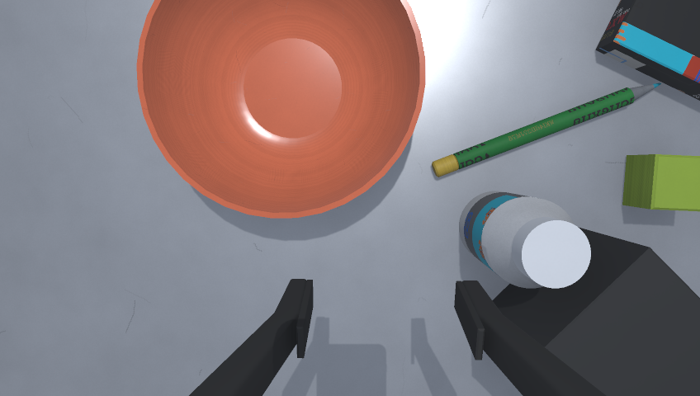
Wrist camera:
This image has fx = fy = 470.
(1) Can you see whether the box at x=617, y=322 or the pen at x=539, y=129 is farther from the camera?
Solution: The pen.
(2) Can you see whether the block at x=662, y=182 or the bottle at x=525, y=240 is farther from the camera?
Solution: The block.
